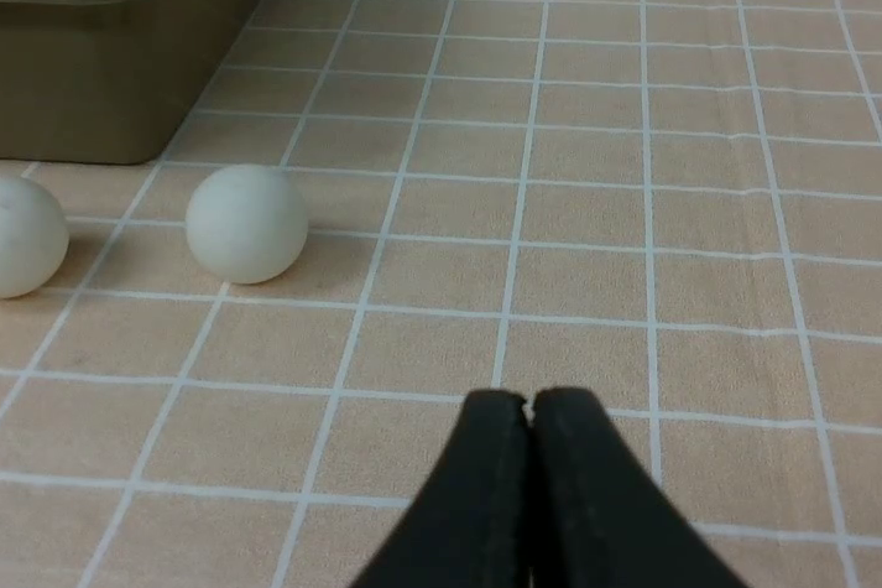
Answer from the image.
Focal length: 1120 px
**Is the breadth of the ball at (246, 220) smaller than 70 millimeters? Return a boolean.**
true

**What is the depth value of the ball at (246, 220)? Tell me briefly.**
Close to 363 millimeters.

